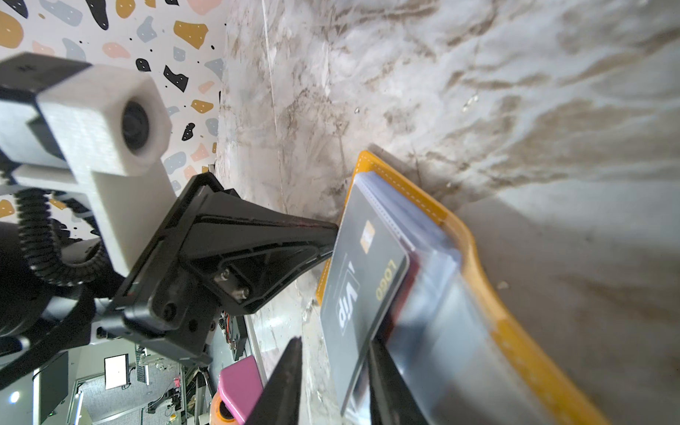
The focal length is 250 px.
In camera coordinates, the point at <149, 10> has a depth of 403 mm.
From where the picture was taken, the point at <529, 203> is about 74 mm away.
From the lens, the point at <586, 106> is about 64 mm away.
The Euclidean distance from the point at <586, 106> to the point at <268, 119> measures 240 mm.
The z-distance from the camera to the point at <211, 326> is 153 mm.
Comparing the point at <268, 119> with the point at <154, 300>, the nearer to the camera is the point at <154, 300>.
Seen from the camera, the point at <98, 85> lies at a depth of 85 mm.
